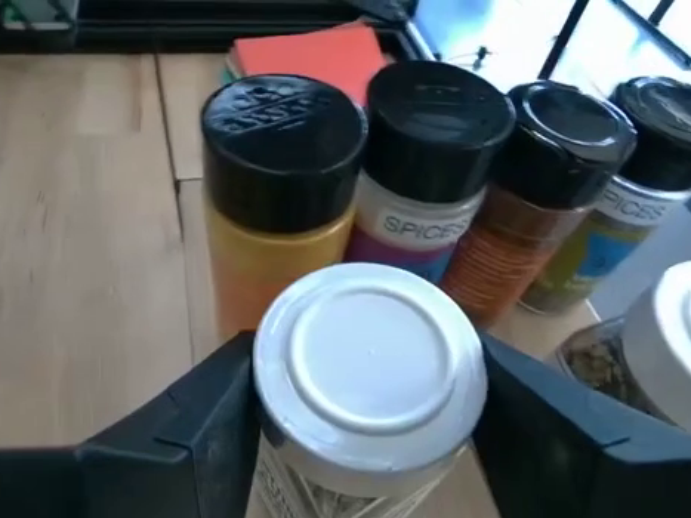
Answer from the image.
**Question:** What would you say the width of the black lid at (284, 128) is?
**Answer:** ~39 millimetres.

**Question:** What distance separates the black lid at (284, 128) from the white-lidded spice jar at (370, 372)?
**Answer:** ~69 millimetres.

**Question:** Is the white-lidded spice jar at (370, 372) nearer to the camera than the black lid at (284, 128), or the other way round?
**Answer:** The white-lidded spice jar.

